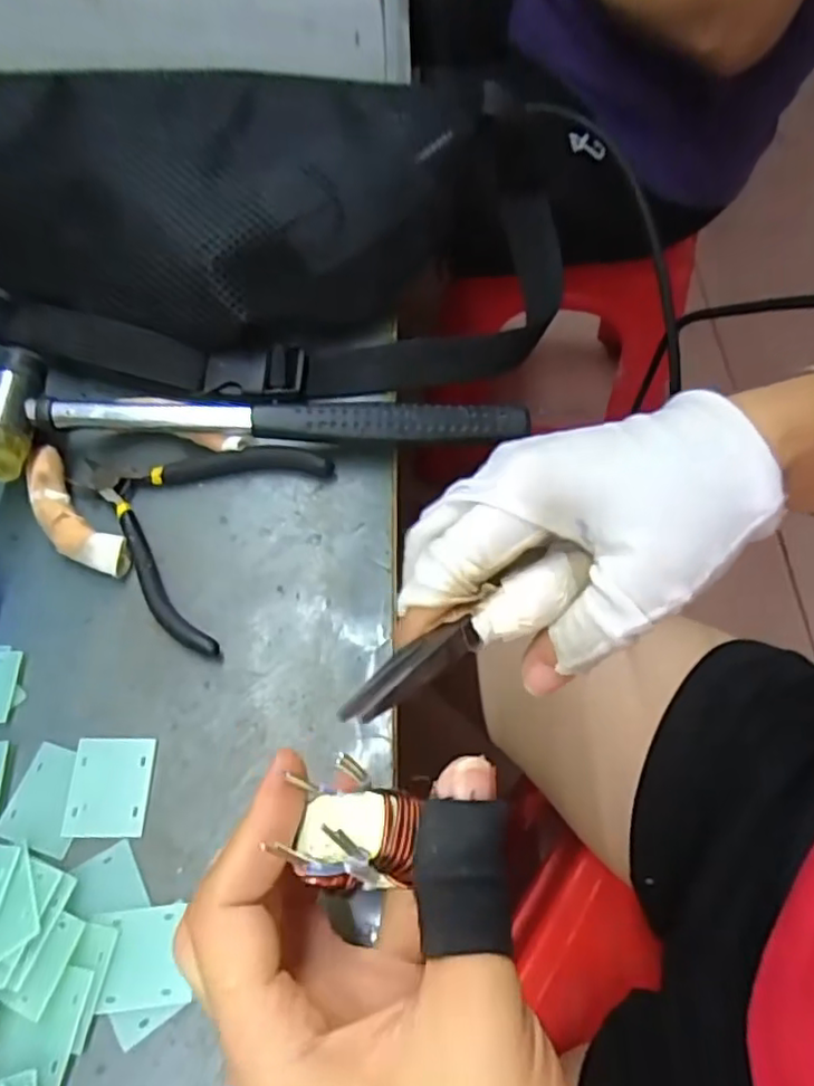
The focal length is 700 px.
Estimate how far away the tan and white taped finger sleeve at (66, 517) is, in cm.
31.4
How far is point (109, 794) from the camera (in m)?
0.258
